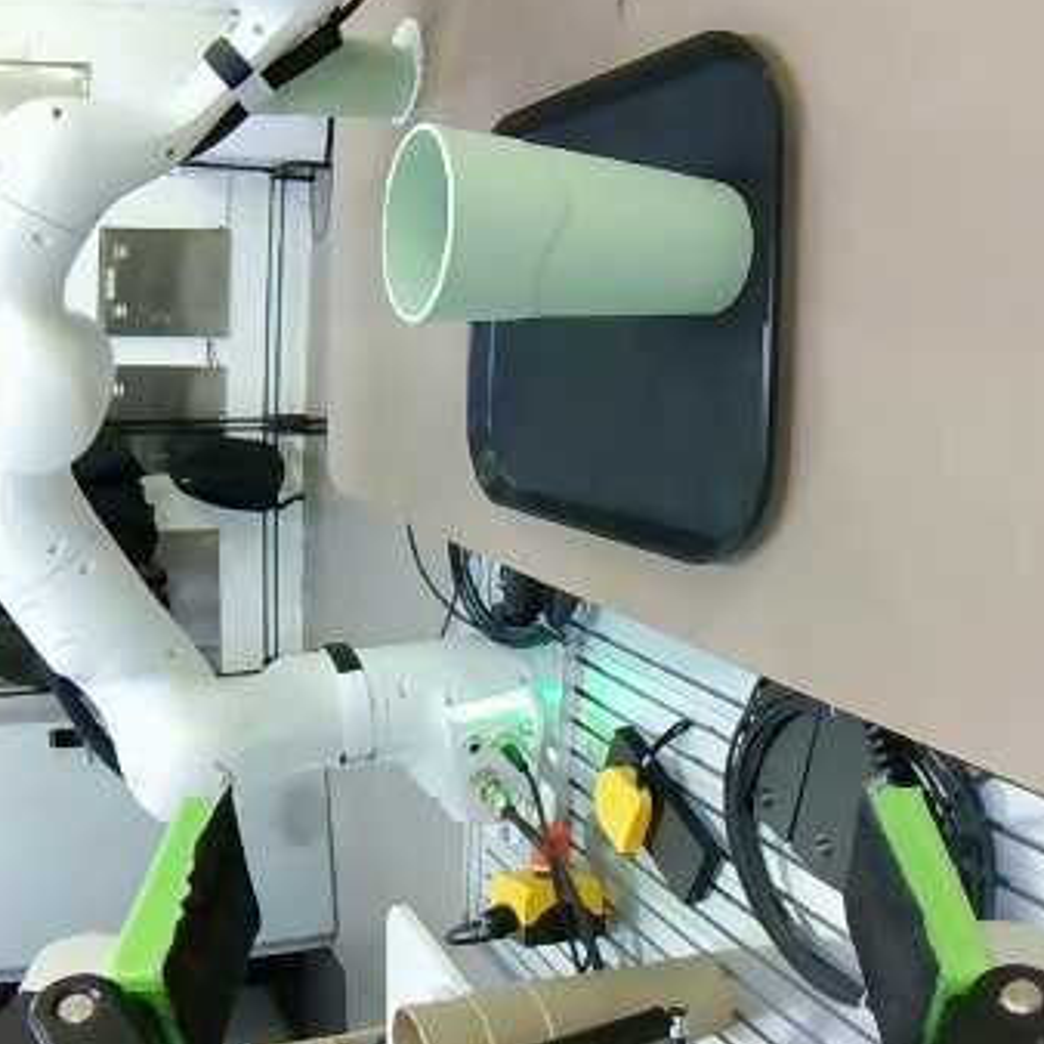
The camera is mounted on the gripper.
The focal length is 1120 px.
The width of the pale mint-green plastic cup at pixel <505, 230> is 73 millimetres.
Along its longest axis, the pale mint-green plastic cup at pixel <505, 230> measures 171 millimetres.
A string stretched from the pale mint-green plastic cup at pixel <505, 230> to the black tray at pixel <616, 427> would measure 210 millimetres.
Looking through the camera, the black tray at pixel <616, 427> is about 637 millimetres away.
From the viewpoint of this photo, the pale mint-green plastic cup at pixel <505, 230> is 448 millimetres away.
